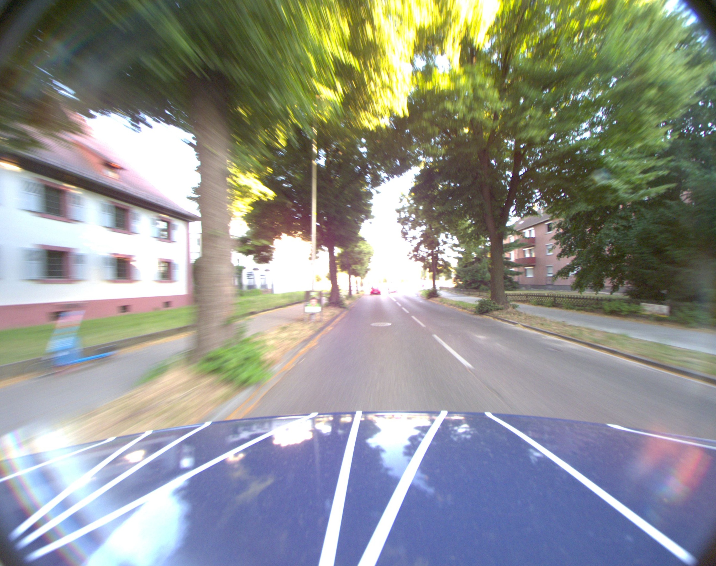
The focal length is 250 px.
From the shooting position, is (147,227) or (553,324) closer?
(553,324)

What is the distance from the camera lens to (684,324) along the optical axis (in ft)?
25.5

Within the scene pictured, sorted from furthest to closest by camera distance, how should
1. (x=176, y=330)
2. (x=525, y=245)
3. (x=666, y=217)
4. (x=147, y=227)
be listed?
(x=525, y=245) > (x=147, y=227) > (x=666, y=217) > (x=176, y=330)

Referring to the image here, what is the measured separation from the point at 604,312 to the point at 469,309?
18.2 ft

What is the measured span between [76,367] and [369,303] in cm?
1722

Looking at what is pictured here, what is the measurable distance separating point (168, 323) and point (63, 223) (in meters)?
8.07

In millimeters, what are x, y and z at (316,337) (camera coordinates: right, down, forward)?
(-1315, 1583, 7748)

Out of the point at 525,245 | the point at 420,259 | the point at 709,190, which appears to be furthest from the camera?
the point at 525,245

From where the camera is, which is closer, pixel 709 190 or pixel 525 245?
pixel 709 190

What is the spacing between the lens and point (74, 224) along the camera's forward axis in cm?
1264

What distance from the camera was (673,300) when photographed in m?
9.10

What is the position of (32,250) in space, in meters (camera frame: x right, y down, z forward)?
(-14.36, -1.55, 11.04)

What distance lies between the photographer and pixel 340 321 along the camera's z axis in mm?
11540

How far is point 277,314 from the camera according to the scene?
13.3 m

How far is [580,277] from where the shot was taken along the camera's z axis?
563 inches

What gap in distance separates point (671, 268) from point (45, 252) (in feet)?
86.2

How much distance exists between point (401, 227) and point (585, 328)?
17799 millimetres

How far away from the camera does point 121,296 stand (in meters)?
14.9

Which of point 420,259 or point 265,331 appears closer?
point 265,331

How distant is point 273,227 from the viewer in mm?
14686

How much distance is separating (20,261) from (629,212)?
27844 mm

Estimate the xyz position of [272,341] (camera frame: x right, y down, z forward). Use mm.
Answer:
(-2462, 1566, 7137)

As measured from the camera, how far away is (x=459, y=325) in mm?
9888
